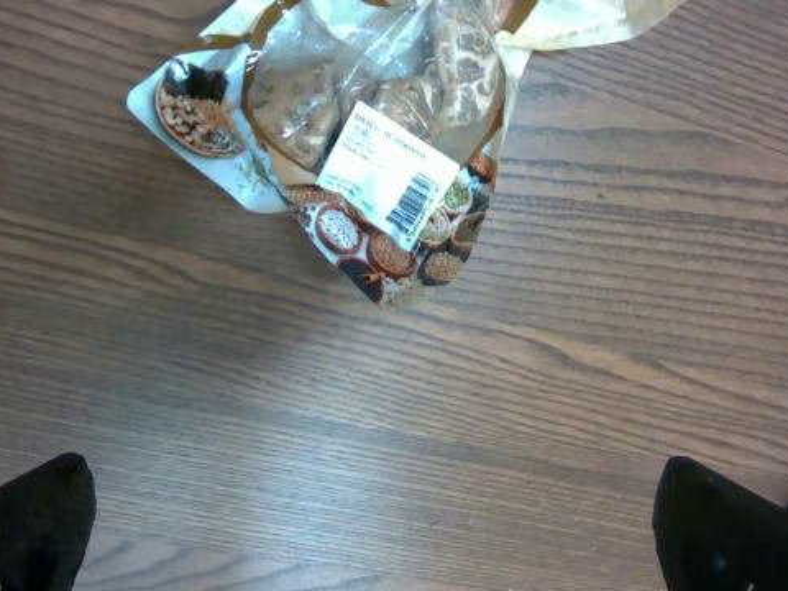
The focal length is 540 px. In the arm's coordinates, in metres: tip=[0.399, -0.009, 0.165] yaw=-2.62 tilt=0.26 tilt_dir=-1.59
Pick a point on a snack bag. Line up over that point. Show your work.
Snack bag: at (334, 104)
Where the gripper would land: (318, 282)
Error right in the picture ≈ 0.005 m
Error up in the picture ≈ 0.078 m
Picture right, in the arm's axes = (cos(yaw), sin(yaw)) = (cos(-2.62), sin(-2.62)) = (-0.867, -0.498)
Picture up, in the arm's axes = (-sin(yaw), cos(yaw)) = (0.498, -0.867)
Move = error right · picture right + error up · picture up = 0.005 · (-0.867, -0.498) + 0.078 · (0.498, -0.867) = (0.035, -0.070) m
Goal = tip + move = (0.399, -0.009) + (0.035, -0.070) = (0.434, -0.079) m
Length of the move = √(0.035² + (-0.070)²) = 0.078 m
Lined up before the move (within 0.02 m)? 0.078 ≥ 0.02, so no
